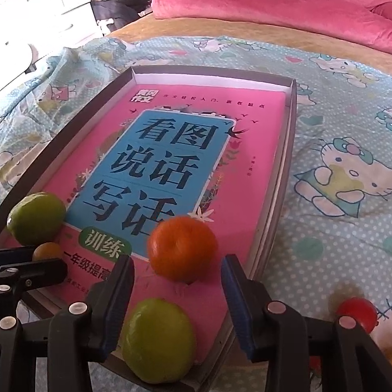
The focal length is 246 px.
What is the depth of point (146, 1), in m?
1.459
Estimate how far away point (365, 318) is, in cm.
10.5
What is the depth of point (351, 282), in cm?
13.5
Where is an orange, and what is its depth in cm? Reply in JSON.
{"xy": [183, 248], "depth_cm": 13.7}
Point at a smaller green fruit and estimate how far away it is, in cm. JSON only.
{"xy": [159, 340], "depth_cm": 10.1}
